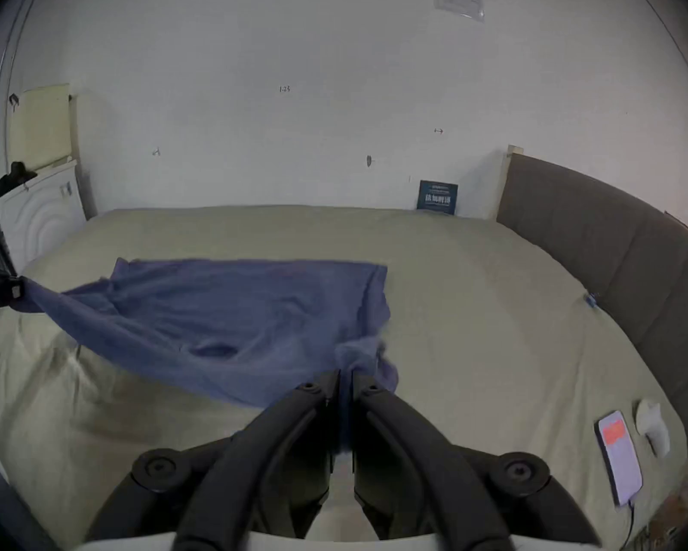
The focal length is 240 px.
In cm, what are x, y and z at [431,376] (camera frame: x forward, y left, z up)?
(30.2, -11.8, -13.8)

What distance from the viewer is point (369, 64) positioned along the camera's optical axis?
0.68 m

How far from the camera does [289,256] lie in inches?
22.06

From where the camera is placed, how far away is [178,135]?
2.585 feet

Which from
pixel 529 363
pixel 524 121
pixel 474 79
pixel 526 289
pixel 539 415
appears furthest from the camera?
pixel 524 121

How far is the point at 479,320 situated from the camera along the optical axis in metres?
0.39

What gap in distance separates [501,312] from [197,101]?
124.2 cm

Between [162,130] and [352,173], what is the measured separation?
89.4cm

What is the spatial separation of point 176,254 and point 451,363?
2.187ft

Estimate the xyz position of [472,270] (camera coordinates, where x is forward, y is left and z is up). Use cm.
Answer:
(53.2, -30.6, 1.1)

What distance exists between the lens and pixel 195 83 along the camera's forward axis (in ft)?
2.20

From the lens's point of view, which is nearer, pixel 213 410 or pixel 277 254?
pixel 213 410

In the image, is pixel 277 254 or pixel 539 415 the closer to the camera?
pixel 539 415

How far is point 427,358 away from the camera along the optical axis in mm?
328

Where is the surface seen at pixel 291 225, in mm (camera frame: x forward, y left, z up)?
(735, 162, 154)

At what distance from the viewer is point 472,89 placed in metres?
0.70

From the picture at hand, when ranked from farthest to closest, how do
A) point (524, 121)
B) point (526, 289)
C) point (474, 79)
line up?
point (524, 121)
point (474, 79)
point (526, 289)

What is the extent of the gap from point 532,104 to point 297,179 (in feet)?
3.69

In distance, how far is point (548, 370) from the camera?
0.922ft

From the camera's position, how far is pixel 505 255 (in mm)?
591

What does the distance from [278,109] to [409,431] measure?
1016mm

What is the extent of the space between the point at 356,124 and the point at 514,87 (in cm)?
74.1

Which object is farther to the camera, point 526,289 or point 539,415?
point 526,289
